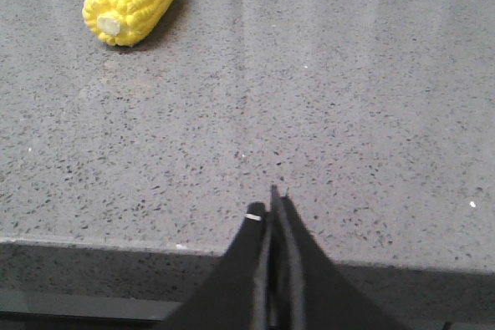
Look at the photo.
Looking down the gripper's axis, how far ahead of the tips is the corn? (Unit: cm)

21.2 centimeters

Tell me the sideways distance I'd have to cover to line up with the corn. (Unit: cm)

10.4 centimeters left

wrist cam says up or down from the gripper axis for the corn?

up

